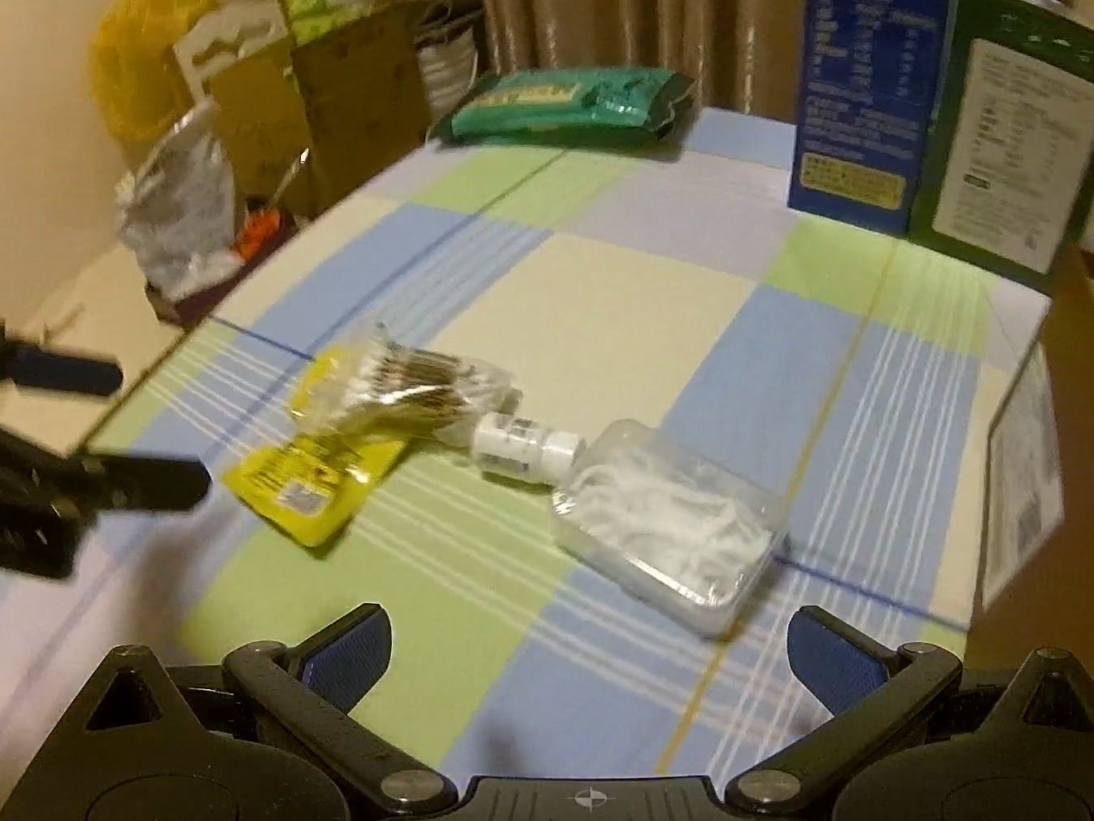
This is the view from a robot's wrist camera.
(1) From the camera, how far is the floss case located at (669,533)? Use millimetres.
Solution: ~225 millimetres
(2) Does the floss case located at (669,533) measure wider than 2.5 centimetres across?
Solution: yes
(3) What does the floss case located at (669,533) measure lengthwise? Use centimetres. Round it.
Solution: ~9 centimetres
